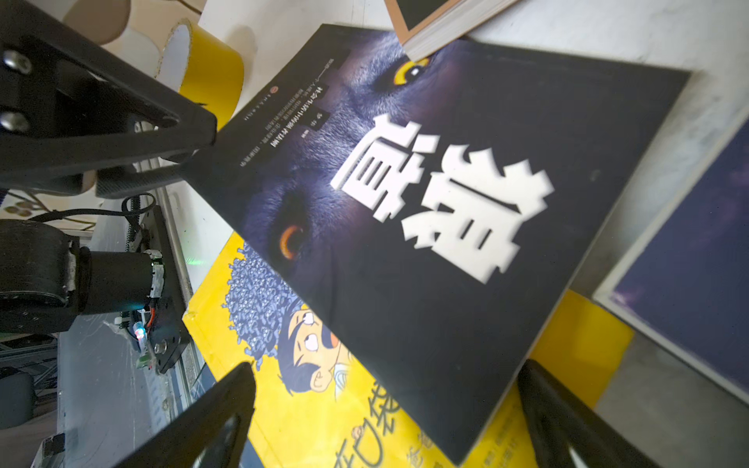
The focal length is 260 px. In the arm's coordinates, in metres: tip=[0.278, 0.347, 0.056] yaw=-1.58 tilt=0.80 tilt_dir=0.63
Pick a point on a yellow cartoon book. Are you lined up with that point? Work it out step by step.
Yellow cartoon book: pixel (329, 418)
Going straight down, the gripper lands at: (391, 373)
Gap right in the picture ≈ -0.038 m
Gap up in the picture ≈ -0.027 m
Picture right, in the arm's axes = (cos(yaw), sin(yaw)) = (cos(-1.58), sin(-1.58)) = (-0.009, -1.000)
Picture up, in the arm's axes = (-sin(yaw), cos(yaw)) = (1.000, -0.009)
Move = gap right · picture right + gap up · picture up = -0.038 · (-0.009, -1.000) + (-0.027) · (1.000, -0.009) = (-0.027, 0.038) m
Goal = tip + move = (0.278, 0.347) + (-0.027, 0.038) = (0.251, 0.385) m
Length of the move = √((-0.027)² + 0.038²) = 0.047 m
Lined up (within 0.02 m)? 0.047 ≥ 0.02, so no
